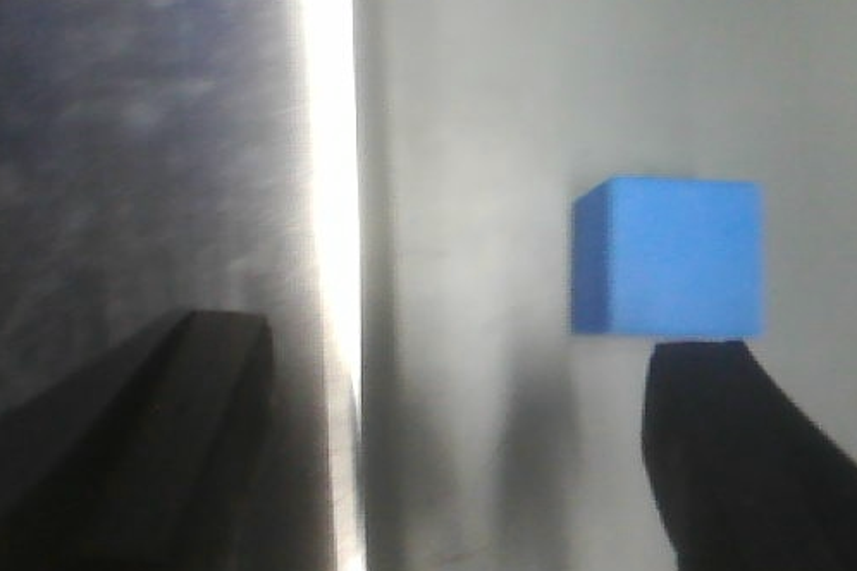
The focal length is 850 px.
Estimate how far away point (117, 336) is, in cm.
20.9
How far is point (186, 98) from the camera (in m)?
0.222
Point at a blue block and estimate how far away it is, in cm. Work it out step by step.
Pixel: (668, 250)
Endpoints: (573, 257), (761, 257)
Size in pixels = 761 - 573 = 188 px
Physical size ≈ 4.4 cm
Distance = focal length × physical size / size in pixels = 850 × 4.4 / 188 = 19.9 cm
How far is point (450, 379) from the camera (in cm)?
21.3
